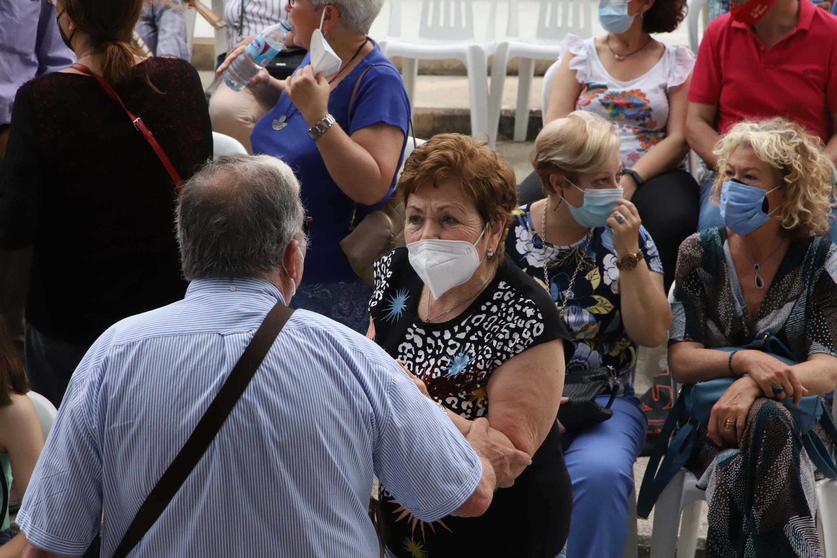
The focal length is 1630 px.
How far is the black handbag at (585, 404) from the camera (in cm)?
484.4
